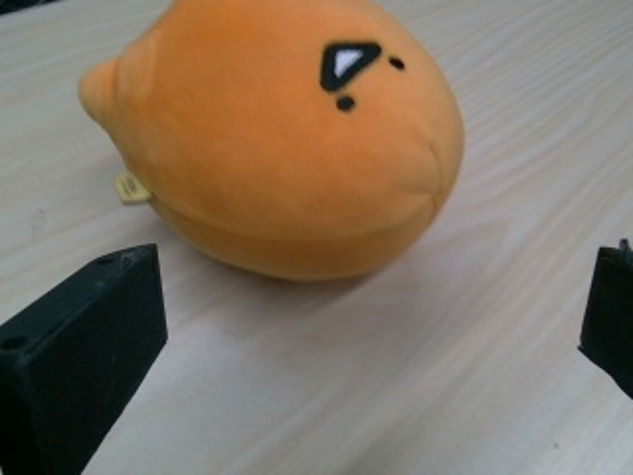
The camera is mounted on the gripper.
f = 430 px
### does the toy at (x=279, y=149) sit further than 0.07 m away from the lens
Yes

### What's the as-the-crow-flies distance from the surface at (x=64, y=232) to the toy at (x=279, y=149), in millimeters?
About 141 mm

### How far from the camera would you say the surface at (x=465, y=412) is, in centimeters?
About 16.5 cm

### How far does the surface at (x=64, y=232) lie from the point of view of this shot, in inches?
About 8.5 in

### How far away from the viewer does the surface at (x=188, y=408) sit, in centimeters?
About 16.6 cm

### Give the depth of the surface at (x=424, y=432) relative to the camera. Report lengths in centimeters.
About 16.1 cm

